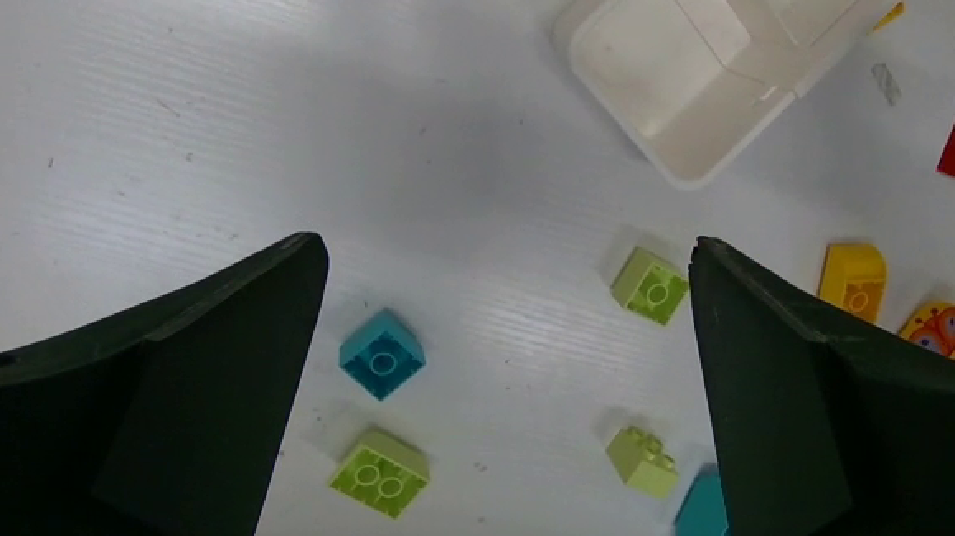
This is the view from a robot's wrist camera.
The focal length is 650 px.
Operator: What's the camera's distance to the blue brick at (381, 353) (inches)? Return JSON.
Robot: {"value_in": 13.0}
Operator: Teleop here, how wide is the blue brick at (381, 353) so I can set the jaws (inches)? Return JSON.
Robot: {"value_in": 1.4}
